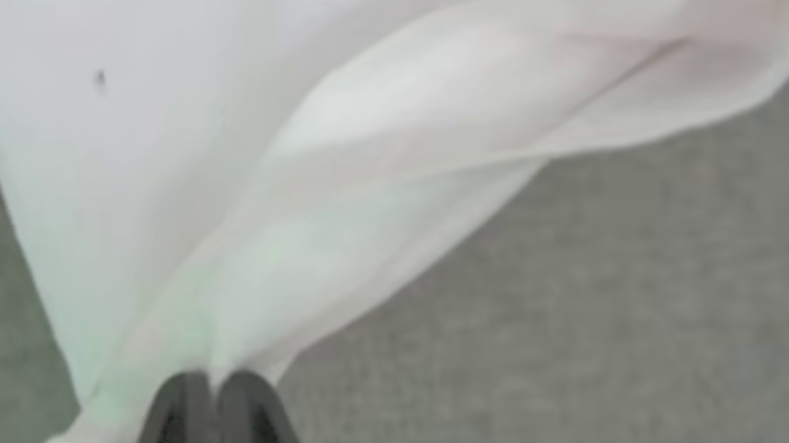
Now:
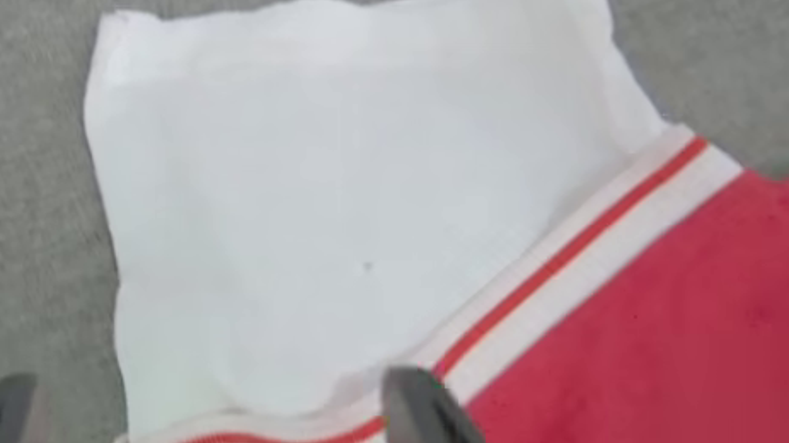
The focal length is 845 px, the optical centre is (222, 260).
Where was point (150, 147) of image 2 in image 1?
out of view
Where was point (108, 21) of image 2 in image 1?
out of view
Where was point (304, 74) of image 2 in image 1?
out of view
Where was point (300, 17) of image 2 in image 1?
out of view
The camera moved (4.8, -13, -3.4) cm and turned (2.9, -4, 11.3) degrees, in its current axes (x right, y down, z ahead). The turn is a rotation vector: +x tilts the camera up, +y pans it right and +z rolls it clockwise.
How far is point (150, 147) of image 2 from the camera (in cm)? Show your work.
Match in image 1: out of view, so can't triangulate
Estimated depth ≈ 23.2 cm
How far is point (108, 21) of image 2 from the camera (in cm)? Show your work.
Match in image 1: out of view, so can't triangulate
Estimated depth ≈ 24.4 cm
